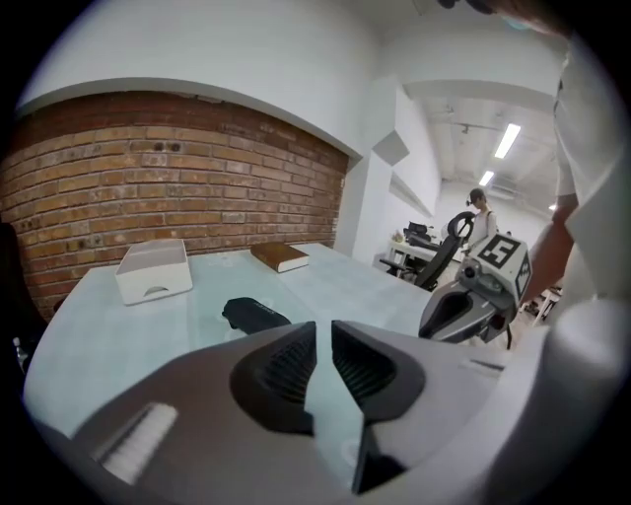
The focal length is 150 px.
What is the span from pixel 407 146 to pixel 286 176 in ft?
3.126

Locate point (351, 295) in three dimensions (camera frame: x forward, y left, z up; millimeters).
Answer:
(447, -108, -135)

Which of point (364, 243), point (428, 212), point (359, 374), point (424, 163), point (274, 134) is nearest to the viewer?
point (359, 374)

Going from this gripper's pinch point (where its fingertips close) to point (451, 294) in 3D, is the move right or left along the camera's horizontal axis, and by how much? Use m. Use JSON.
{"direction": "right", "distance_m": 0.198}

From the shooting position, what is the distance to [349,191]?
1029 mm

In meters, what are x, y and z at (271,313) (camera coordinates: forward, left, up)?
(0.257, 0.084, -0.113)

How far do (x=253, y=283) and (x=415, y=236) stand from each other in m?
1.906

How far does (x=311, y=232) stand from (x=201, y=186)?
2.210 feet

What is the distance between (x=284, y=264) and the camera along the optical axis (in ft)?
1.706

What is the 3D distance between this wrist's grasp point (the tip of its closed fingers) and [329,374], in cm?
18.6

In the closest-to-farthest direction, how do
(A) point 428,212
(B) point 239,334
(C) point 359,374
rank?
(C) point 359,374 → (B) point 239,334 → (A) point 428,212

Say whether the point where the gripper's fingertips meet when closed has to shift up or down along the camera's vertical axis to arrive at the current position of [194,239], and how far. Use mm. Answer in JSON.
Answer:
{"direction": "up", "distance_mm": 110}

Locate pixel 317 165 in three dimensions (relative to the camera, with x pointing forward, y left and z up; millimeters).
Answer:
(844, -6, 540)

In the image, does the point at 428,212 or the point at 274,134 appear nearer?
the point at 274,134

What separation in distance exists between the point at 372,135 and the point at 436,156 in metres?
3.101

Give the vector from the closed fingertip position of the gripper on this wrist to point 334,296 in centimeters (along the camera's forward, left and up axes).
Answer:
(32.2, -4.5, -7.9)

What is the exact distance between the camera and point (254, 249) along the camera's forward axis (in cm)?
60.7

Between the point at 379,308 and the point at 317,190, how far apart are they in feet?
2.556

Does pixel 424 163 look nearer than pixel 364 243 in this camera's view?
No

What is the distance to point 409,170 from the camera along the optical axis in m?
1.497

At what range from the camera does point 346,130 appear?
73.7cm

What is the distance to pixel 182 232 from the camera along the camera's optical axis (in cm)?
49.8

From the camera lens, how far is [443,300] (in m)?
0.181

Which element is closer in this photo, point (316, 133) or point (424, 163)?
point (316, 133)

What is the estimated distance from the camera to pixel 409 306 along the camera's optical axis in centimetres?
41.6

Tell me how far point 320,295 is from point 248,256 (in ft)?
1.194

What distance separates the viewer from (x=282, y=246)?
0.666m
